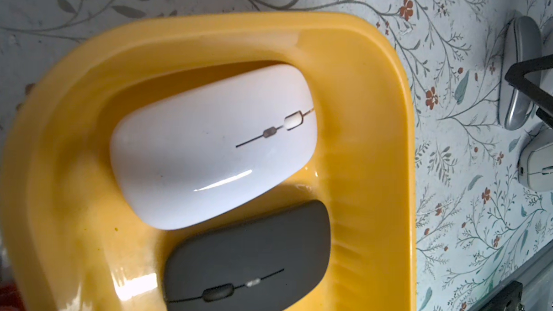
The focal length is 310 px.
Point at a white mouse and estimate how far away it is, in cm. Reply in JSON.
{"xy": [204, 149], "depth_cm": 13.6}
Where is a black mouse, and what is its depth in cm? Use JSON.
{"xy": [240, 271], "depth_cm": 15.6}
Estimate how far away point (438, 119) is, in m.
0.278
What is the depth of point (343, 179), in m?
0.193
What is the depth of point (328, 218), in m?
0.201
